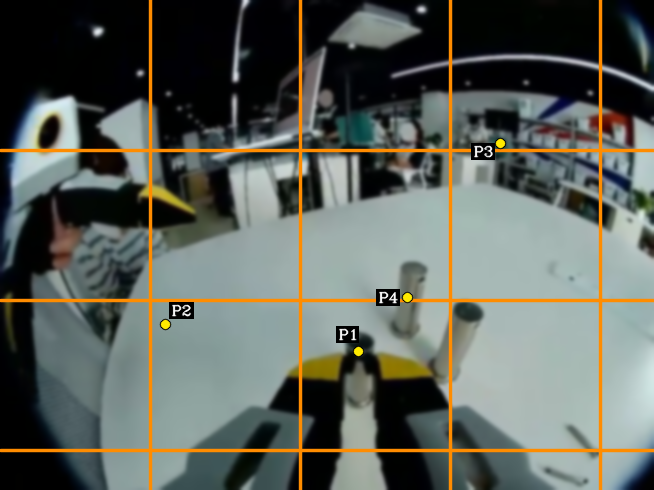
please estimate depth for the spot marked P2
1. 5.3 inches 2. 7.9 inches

2

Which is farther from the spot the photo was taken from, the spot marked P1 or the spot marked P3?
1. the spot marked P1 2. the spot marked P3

2

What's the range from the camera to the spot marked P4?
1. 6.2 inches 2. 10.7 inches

1

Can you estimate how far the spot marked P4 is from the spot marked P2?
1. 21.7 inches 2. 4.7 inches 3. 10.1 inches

3

